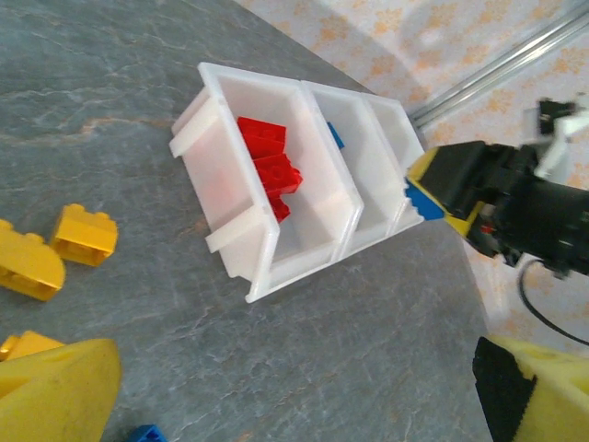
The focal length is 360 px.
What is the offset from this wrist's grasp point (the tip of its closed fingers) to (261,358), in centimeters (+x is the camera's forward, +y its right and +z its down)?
(20.6, -2.5, 7.9)

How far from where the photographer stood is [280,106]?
354 mm

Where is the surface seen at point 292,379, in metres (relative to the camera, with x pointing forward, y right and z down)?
(0.312, 0.002, 0.137)

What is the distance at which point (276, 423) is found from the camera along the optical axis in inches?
11.24

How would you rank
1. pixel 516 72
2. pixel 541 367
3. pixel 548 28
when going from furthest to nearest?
pixel 516 72 → pixel 548 28 → pixel 541 367

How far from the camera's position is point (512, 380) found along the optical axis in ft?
0.25

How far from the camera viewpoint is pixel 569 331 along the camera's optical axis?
0.60 metres

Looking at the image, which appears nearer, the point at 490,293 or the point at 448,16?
the point at 448,16

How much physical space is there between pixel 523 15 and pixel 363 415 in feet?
2.33

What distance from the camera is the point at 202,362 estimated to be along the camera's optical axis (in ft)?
0.87

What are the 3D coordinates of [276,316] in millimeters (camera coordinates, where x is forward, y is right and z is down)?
(328, -12, 85)

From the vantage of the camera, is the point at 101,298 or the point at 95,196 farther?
the point at 95,196

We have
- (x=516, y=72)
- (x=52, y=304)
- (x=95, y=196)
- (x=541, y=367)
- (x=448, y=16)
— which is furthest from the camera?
(x=516, y=72)

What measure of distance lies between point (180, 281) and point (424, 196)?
0.760ft

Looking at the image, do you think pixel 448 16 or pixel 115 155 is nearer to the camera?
pixel 115 155

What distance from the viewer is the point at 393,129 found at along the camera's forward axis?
53.0 cm

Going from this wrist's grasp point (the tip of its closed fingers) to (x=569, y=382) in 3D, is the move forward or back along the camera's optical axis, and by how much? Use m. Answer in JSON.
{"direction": "back", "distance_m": 0.028}

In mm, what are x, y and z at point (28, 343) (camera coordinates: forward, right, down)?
(176, -129, 59)

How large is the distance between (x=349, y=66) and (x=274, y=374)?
57.7 cm

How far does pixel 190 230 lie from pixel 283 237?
4.03 inches

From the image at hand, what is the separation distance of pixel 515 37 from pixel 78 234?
806mm

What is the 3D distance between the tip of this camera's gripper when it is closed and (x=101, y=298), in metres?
0.19

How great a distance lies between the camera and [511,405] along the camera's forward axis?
7.7cm

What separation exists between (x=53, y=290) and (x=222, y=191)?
0.438 feet

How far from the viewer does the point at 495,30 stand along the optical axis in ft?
2.16

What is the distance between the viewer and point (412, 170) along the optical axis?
0.31 meters

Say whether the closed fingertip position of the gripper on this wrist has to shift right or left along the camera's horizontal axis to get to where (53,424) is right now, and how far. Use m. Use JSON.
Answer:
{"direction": "left", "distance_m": 0.049}
